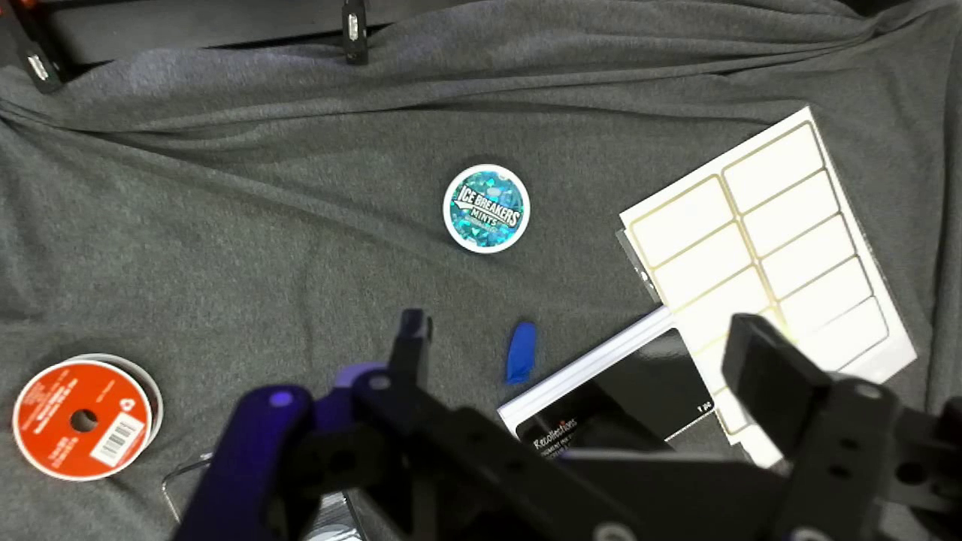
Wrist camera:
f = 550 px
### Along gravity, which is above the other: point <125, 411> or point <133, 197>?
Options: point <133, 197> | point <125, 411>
point <125, 411>

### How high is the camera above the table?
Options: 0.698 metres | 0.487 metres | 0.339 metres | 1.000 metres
0.487 metres

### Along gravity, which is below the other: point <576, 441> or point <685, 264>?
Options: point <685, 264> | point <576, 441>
point <685, 264>

